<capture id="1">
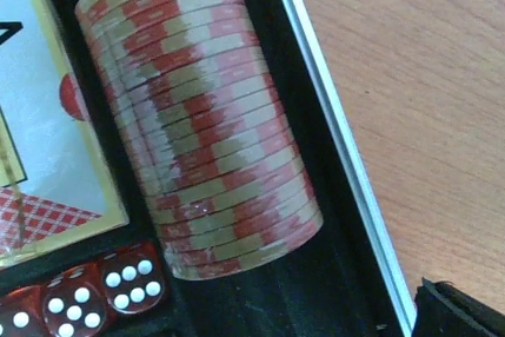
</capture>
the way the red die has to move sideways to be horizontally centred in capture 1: right.
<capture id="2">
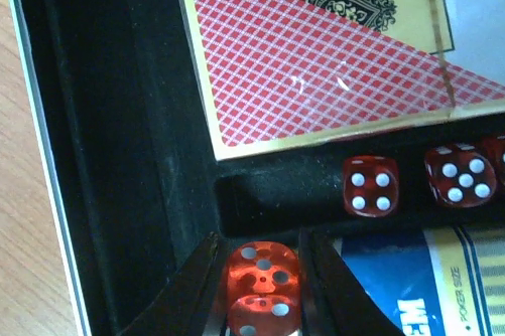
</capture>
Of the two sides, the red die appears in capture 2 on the right.
